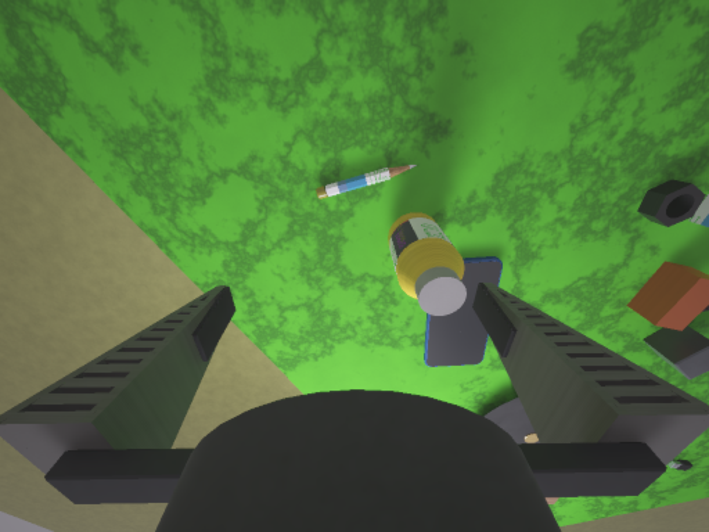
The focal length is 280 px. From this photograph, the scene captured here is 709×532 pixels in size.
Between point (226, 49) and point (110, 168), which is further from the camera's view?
point (110, 168)

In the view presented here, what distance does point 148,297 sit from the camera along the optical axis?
135.7cm

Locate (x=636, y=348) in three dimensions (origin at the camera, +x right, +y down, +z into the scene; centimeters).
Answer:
(33.6, 9.8, 32.9)

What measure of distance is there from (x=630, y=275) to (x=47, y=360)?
2.455 metres

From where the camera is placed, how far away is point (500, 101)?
0.208 metres

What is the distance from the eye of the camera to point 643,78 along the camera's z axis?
0.659ft

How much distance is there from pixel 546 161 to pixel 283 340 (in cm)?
31.2

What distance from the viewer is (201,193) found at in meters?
0.241

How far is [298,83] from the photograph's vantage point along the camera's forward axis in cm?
20.2

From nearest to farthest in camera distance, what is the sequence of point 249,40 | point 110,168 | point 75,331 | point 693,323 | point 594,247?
point 249,40 < point 110,168 < point 594,247 < point 693,323 < point 75,331

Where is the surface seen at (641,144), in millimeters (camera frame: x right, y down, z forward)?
(231, -97, 222)

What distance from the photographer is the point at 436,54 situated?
0.637ft

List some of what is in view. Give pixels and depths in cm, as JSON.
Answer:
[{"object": "phone", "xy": [463, 326], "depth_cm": 30.2}, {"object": "block", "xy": [672, 295], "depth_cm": 26.2}, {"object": "bottle", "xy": [427, 263], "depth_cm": 18.2}, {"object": "nut", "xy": [677, 208], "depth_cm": 23.8}, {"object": "pencil", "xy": [360, 180], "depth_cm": 22.7}, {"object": "USB stick", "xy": [680, 464], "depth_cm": 44.2}]

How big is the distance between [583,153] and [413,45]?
16.2 cm

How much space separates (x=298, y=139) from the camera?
0.722ft

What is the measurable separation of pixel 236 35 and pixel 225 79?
0.029m

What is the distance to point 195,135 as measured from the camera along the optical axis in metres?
0.219

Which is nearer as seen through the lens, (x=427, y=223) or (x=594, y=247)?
(x=427, y=223)
